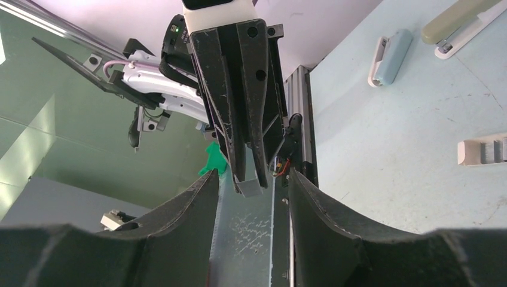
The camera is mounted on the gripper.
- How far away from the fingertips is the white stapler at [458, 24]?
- roughly 385 mm
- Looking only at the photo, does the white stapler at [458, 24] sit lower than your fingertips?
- no
